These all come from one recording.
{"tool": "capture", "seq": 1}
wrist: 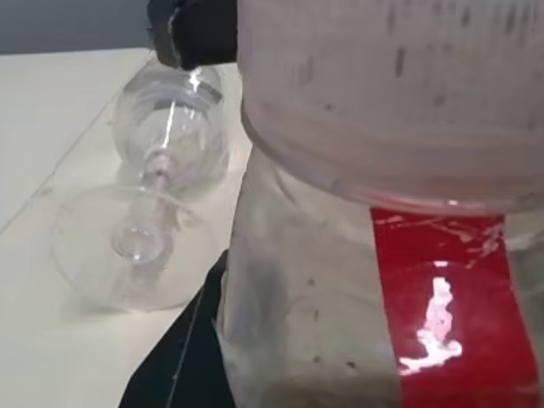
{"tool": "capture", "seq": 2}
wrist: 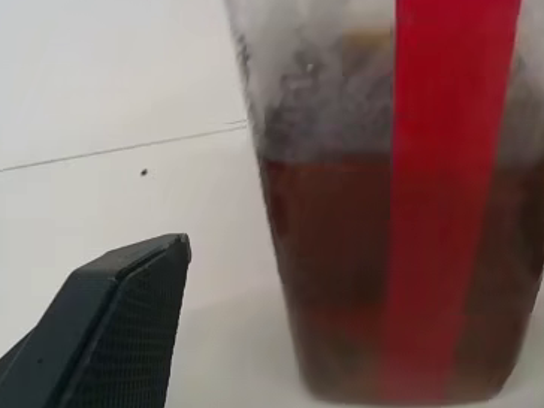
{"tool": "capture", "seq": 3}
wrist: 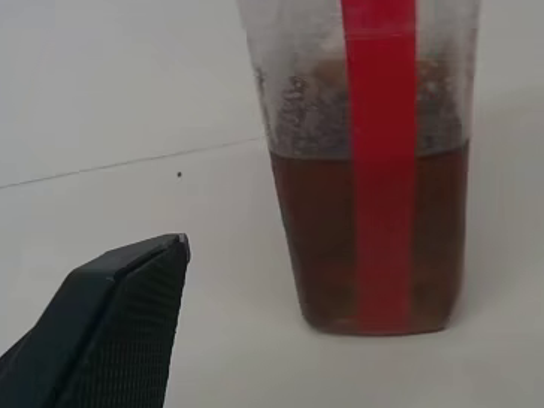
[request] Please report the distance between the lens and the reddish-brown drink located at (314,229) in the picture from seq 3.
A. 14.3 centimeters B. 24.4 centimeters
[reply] A.
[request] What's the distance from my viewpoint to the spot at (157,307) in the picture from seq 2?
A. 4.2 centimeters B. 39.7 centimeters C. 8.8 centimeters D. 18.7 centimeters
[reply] C.
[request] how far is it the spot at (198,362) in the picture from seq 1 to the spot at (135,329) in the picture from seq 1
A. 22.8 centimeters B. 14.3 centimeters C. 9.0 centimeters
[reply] A.
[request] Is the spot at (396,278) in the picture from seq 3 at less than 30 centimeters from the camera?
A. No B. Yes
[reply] B.
